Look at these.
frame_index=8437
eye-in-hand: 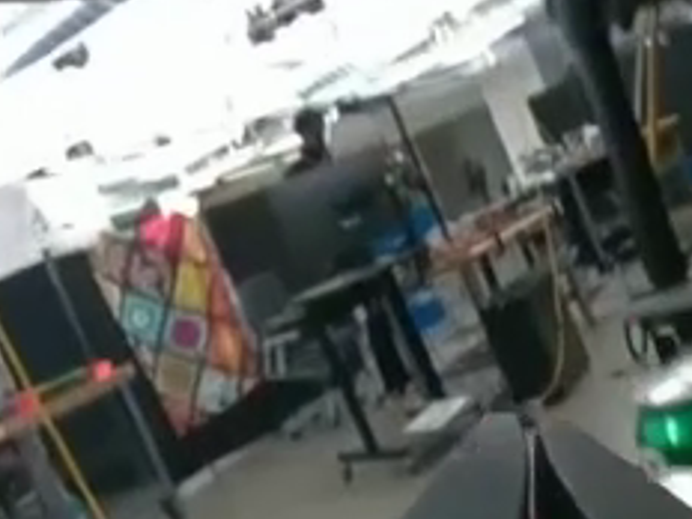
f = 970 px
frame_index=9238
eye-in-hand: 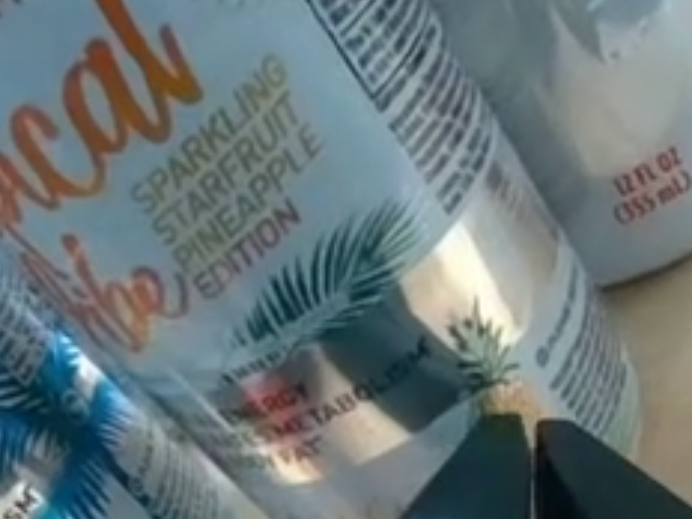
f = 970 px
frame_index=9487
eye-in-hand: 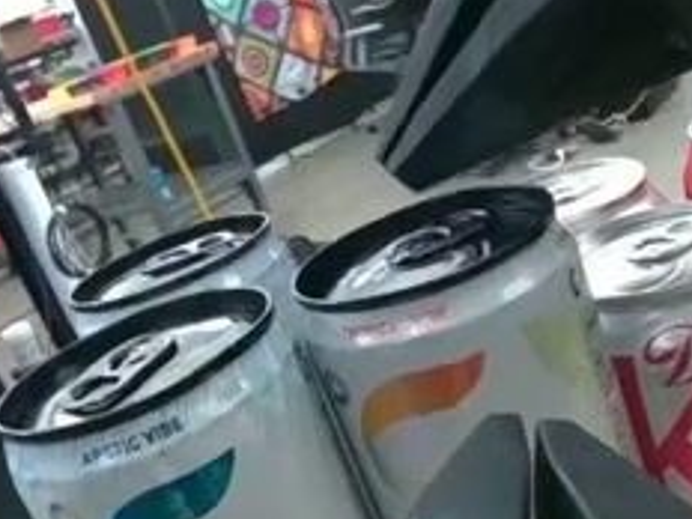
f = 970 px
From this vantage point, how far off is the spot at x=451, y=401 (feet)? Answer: 0.6ft.
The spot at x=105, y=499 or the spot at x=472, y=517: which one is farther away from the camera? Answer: The spot at x=105, y=499.
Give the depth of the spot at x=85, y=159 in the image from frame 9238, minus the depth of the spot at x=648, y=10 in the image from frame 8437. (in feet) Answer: -3.5ft.
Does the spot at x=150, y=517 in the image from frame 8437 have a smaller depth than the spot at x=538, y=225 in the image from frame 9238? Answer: No.
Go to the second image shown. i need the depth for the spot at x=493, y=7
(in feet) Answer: 0.4ft.
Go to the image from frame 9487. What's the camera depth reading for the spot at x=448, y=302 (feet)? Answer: 0.5ft.
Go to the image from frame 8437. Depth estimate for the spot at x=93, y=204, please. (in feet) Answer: 16.5ft.
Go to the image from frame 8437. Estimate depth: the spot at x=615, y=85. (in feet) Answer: 3.7ft.
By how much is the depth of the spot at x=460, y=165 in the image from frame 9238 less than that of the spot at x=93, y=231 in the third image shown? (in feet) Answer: 11.5ft.
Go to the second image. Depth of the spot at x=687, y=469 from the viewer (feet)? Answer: 0.4ft.
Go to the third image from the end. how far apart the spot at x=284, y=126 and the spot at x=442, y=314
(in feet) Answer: 4.2ft.
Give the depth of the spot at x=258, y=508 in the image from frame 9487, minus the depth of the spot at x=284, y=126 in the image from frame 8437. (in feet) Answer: -16.2ft.
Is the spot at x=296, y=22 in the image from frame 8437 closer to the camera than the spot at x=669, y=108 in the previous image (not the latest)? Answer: No.
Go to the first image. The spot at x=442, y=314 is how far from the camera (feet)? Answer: 15.7ft.
